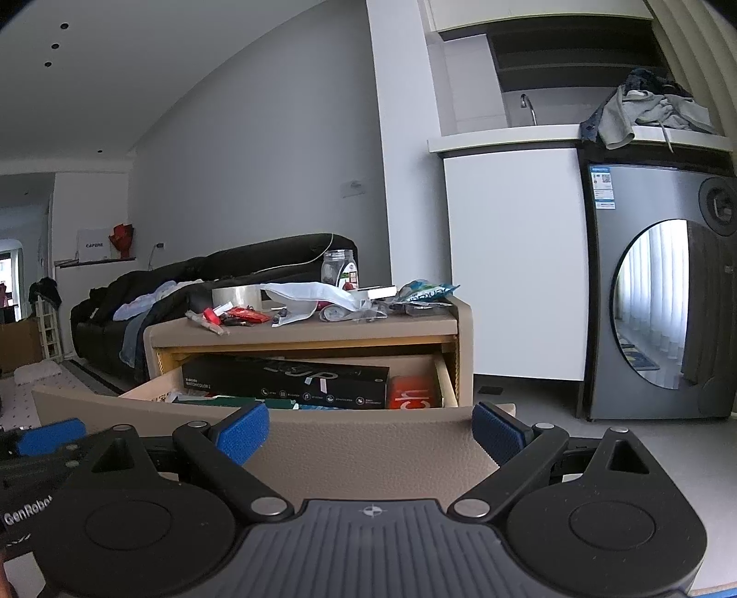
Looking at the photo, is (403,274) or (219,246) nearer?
(403,274)

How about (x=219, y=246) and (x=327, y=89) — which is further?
(x=219, y=246)

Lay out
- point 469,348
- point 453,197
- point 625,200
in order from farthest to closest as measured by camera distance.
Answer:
point 453,197 → point 625,200 → point 469,348

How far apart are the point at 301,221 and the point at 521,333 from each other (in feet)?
4.93

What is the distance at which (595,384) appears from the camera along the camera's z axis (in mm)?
851

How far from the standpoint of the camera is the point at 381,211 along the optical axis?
175.8 cm

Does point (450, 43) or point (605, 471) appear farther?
point (450, 43)

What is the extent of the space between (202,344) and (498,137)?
39.40 inches

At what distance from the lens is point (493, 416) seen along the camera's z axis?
108mm

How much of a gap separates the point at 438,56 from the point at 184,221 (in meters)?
2.49

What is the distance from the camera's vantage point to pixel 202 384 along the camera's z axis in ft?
1.30

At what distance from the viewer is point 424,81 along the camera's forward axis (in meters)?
1.08

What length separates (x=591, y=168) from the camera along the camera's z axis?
747mm

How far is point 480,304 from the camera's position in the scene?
105.4 cm

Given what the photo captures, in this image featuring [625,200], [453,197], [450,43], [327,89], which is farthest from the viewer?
[327,89]

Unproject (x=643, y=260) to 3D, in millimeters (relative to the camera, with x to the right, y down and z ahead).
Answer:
(761, -188, 713)

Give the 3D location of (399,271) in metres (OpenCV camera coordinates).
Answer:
(0.116, -0.212, 1.282)

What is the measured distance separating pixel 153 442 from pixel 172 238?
11.174ft

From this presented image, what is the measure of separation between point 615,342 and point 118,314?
86.83 inches

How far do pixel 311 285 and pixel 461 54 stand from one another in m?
1.52

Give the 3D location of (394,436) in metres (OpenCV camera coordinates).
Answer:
(0.011, 0.046, 0.141)

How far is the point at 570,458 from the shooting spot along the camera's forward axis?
0.247 feet

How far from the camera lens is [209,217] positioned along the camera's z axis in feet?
8.08
